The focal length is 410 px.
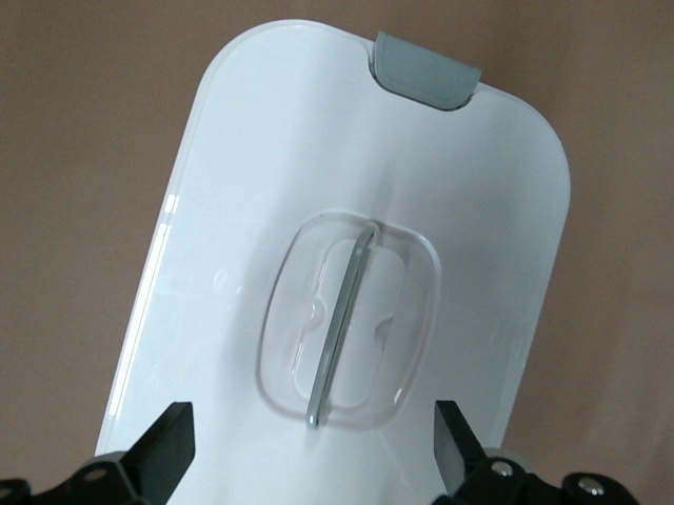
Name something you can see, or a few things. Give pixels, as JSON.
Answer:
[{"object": "clear recessed handle", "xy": [348, 321]}]

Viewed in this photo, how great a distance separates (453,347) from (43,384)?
0.342 m

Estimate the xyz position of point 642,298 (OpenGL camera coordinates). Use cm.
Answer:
(32.6, -4.4, -43.6)

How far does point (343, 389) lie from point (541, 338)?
27.0 cm

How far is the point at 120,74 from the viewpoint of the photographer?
344mm

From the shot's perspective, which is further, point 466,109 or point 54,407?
point 54,407

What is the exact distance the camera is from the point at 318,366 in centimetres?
24.3

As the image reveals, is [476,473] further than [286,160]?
No

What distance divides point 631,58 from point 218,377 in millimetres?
495

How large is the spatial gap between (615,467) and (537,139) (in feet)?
1.327

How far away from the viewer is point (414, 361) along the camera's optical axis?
0.833ft

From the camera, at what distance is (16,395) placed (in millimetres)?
344

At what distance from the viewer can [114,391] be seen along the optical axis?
225 millimetres

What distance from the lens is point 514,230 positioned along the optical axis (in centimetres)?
25.6

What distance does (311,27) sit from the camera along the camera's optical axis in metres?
0.228

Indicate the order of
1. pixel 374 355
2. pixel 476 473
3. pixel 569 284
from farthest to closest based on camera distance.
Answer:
pixel 569 284 > pixel 374 355 > pixel 476 473

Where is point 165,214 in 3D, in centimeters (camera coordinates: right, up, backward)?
(-9.6, 2.4, -22.3)

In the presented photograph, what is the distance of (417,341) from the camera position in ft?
0.831
